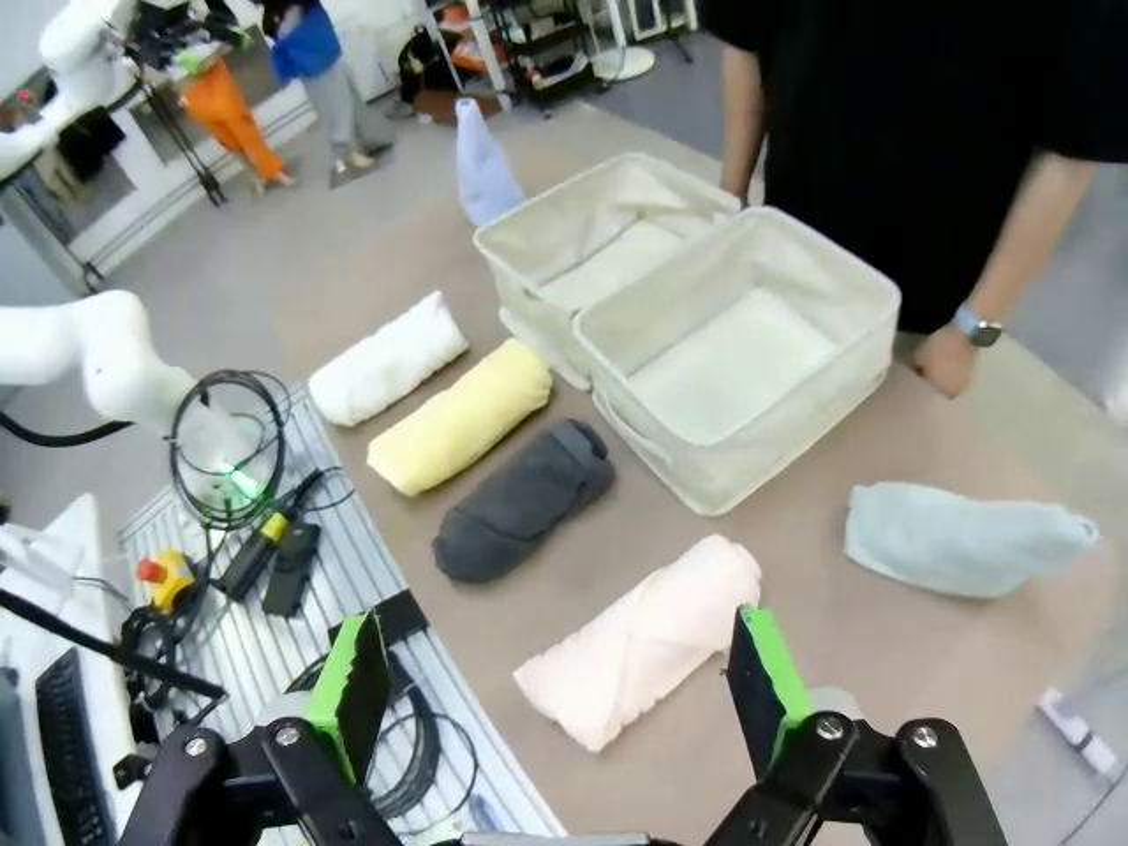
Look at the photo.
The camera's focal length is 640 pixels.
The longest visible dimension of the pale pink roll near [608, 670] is twenty-two centimetres.
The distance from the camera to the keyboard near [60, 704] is seventy-six centimetres.
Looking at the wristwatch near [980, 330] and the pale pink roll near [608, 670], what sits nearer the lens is the pale pink roll.
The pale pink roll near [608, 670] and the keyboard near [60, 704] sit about ninety-five centimetres from each other.
